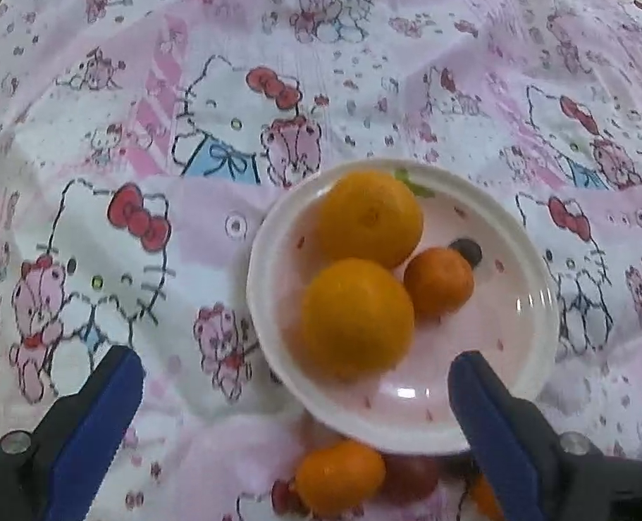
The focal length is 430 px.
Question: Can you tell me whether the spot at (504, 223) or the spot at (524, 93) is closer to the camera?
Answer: The spot at (504, 223)

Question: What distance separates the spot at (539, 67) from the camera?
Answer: 0.421 m

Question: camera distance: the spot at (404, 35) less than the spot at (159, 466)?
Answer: No

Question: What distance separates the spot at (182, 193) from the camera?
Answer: 0.259 m

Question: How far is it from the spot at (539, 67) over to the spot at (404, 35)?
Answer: 0.173 m

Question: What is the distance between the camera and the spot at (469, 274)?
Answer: 0.256 m

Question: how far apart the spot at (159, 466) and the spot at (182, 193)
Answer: 0.162 m

